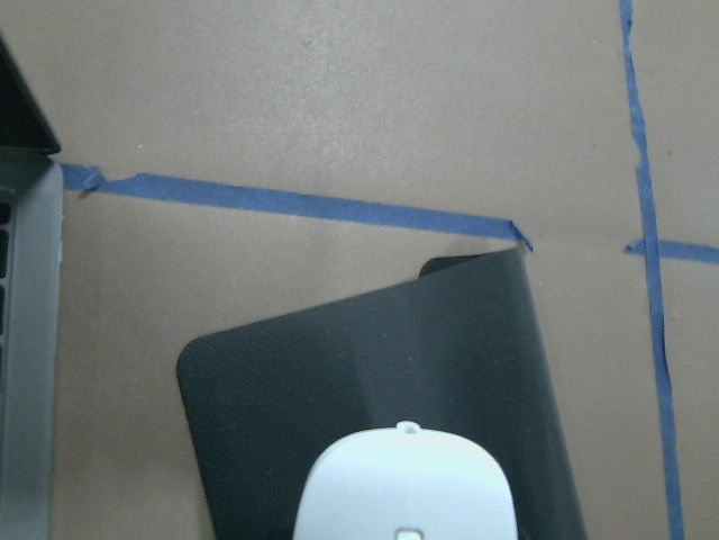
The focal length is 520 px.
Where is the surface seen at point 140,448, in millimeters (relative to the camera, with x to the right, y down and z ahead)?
(-75, 60, 179)

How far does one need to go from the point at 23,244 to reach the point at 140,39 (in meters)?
0.09

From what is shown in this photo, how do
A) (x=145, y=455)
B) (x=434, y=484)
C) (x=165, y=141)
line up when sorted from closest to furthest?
(x=434, y=484) → (x=145, y=455) → (x=165, y=141)

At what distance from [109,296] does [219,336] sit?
0.04 metres

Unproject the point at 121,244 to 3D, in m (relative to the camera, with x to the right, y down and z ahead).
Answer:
(-0.087, -0.010, 0.191)

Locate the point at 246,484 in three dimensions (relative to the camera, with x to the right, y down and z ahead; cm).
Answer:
(-4.1, 7.6, 18.8)

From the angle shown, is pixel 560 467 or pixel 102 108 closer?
pixel 102 108

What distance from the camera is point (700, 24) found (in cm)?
33.2

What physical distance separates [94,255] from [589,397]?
0.22m

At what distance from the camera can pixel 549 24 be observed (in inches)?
11.31

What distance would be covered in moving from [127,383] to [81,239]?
54 millimetres

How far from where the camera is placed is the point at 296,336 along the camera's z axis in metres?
0.20

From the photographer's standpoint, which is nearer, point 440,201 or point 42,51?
point 42,51

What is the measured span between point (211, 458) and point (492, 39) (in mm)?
238

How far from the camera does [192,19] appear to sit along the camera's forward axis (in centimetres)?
21.7

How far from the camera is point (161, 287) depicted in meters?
0.19

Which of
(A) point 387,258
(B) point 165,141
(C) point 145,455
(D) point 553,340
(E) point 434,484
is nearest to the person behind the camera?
(E) point 434,484

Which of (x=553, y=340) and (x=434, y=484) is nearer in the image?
(x=434, y=484)

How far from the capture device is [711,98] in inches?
12.66

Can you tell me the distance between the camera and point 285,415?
19.7cm

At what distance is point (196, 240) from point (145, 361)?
0.05 meters

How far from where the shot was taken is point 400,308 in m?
0.22

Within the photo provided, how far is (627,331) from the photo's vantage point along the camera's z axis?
263 millimetres
